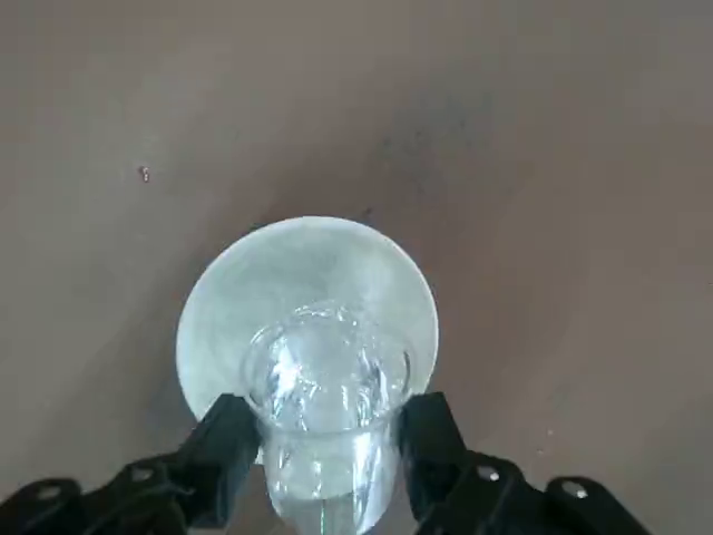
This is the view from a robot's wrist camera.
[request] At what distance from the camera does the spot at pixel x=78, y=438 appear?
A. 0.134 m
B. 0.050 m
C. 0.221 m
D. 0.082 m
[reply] C
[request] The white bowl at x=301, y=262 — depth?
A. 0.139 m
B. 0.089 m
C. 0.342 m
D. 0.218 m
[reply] D
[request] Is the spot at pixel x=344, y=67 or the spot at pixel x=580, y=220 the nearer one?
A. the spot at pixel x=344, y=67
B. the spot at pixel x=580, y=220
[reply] A
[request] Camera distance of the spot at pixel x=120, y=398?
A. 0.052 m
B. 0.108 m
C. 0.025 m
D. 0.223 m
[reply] D
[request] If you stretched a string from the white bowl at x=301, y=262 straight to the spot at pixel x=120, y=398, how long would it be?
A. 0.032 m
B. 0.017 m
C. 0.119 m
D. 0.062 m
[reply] C
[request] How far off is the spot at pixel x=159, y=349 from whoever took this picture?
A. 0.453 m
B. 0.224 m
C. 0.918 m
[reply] B
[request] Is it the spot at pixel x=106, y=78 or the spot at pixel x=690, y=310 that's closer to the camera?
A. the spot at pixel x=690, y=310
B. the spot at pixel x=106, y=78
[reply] B
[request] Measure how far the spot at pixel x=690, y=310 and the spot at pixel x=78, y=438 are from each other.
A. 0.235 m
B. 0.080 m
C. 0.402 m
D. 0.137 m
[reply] C
